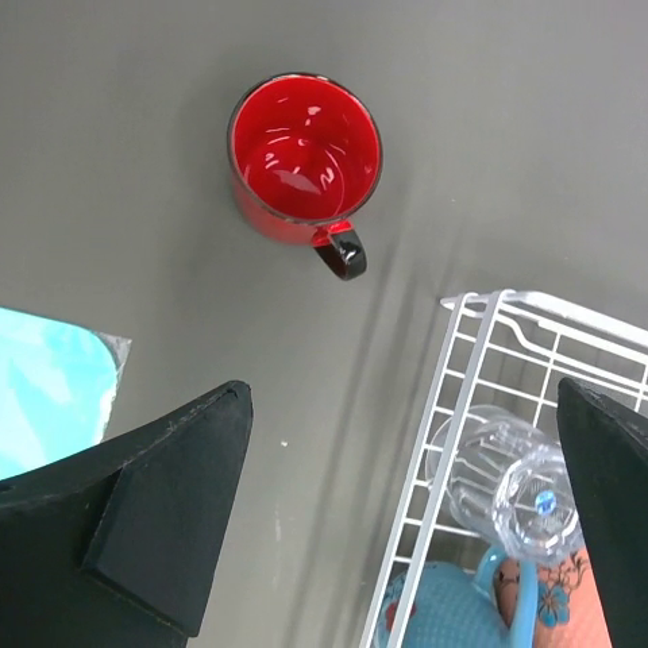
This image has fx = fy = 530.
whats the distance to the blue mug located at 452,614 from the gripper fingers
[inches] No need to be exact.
9 in.

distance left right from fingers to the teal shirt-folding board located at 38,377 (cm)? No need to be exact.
Left: 23 cm.

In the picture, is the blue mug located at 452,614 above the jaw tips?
No.

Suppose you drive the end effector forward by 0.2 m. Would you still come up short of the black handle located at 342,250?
No.

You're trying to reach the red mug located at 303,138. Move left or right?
Left.

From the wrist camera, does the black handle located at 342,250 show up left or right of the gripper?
Left.

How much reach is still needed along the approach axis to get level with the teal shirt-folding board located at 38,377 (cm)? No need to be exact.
10 cm.

